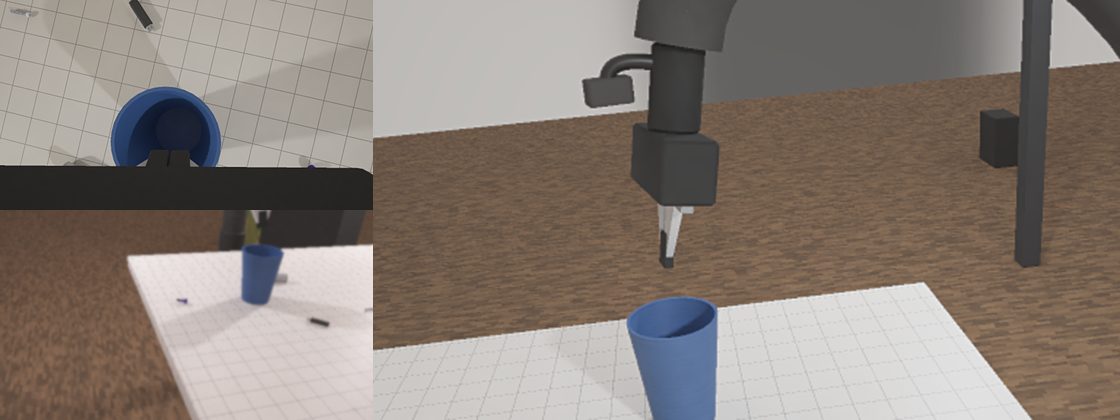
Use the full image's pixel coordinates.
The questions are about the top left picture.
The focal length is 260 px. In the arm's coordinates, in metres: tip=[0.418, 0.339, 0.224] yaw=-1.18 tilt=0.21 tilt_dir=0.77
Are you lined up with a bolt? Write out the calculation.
Bolt: at (21, 13)
Going straight down, the gripper lands at: (187, 132)
Offset right in the picture ≈ -0.206 m
Offset up in the picture ≈ 0.145 m
Picture right, in the arm's axes = (cos(yaw), sin(yaw)) = (cos(-1.18), sin(-1.18)) = (0.381, -0.925)
Picture up, in the arm's axes = (-sin(yaw), cos(yaw)) = (0.925, 0.381)
Move = offset right * picture right + offset up * picture up = -0.206 * (0.381, -0.925) + 0.145 * (0.925, 0.381) = (0.056, 0.246) m
Goal = tip + move = (0.418, 0.339) + (0.056, 0.246) = (0.474, 0.585) m
Length of the move = sqrt(0.056^2 + 0.246^2) = 0.252 m
Lined up (within 0.02 m)? 0.252 >= 0.02, so no
